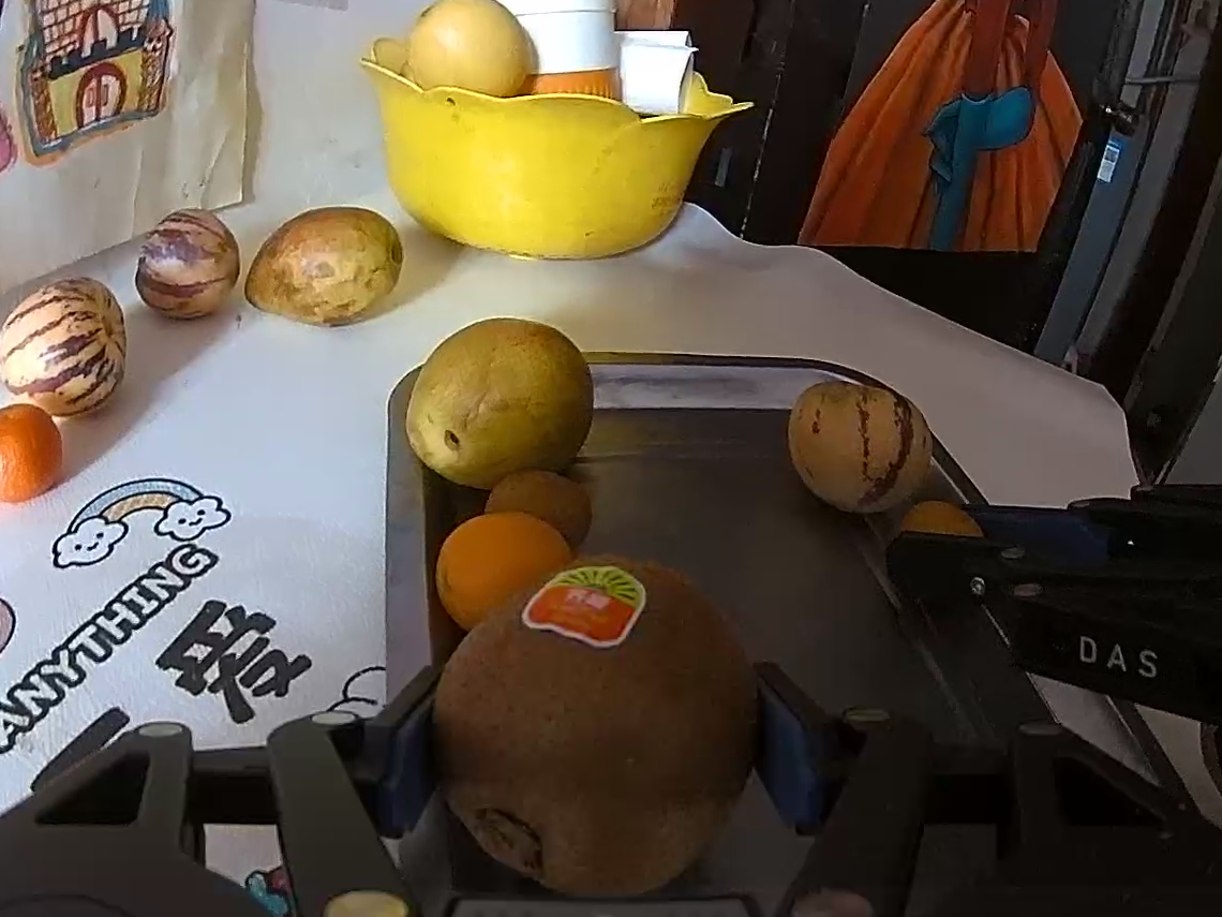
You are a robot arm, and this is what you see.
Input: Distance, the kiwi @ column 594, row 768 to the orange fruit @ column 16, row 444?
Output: 8.3 inches
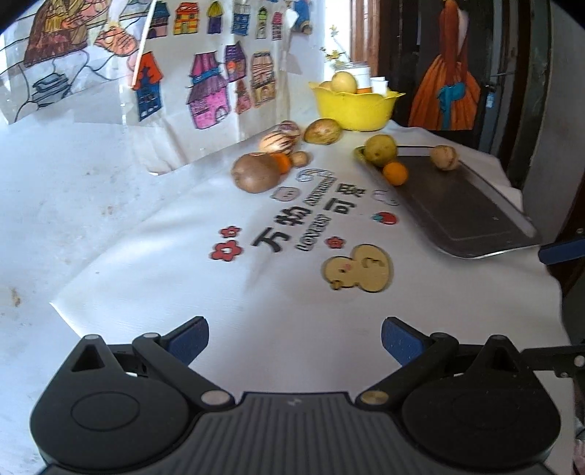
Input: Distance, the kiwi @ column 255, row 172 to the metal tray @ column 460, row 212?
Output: 10.8 inches
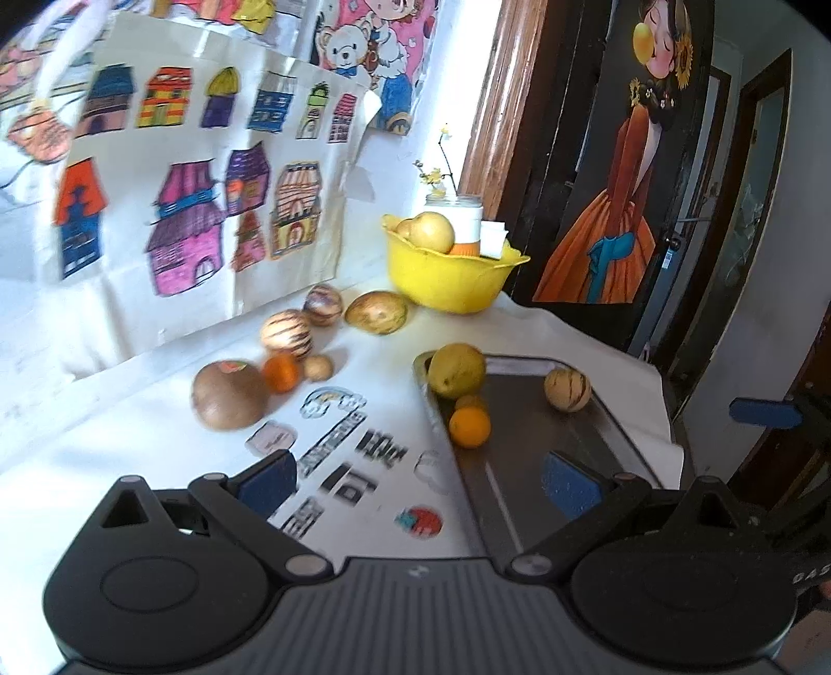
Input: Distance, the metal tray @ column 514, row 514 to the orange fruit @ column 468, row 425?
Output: 3.2 inches
